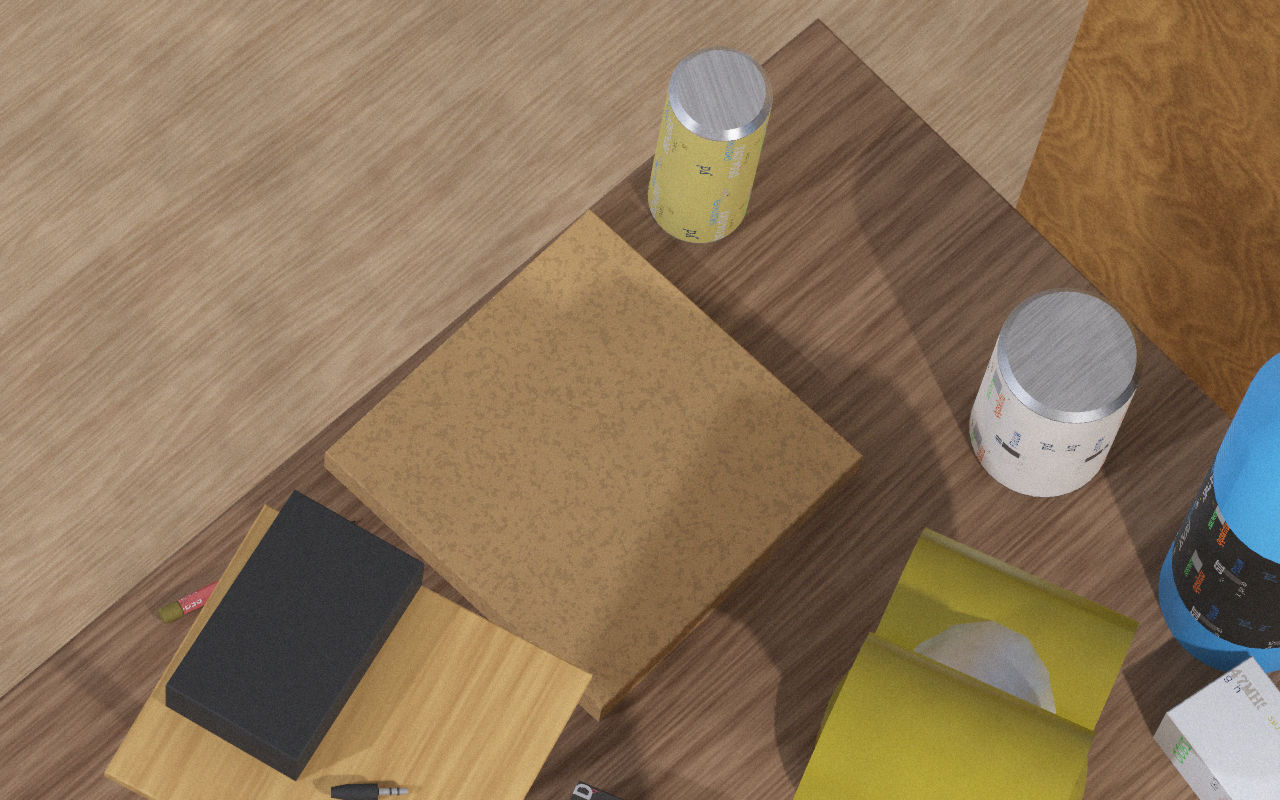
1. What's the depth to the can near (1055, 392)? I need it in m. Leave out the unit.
2.64
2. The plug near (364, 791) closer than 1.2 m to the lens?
no
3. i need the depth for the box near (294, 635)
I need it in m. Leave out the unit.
2.39
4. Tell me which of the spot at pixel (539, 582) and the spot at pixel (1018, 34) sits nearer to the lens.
spot at pixel (539, 582)
